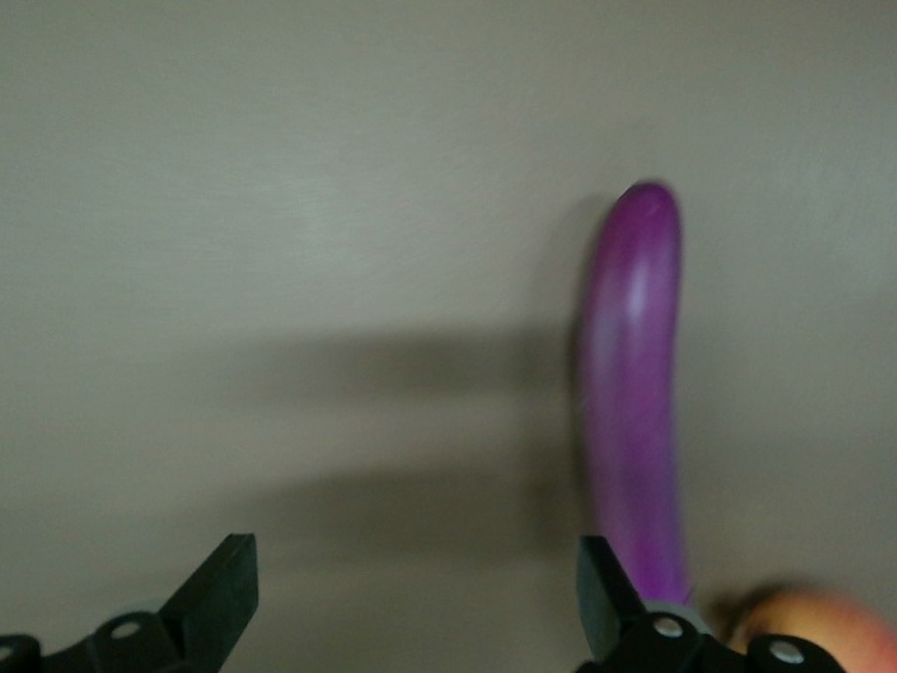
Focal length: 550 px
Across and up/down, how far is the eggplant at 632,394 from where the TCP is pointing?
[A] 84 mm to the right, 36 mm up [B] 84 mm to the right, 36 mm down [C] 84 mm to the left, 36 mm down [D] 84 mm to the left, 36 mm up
A

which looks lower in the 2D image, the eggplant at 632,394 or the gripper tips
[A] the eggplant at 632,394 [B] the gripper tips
B

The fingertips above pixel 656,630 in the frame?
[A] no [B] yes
B

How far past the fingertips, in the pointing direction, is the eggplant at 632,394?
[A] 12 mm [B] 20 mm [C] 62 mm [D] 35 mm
C

